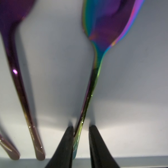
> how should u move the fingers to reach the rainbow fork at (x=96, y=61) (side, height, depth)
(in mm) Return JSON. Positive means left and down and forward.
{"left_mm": -5, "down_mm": -73, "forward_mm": -6}
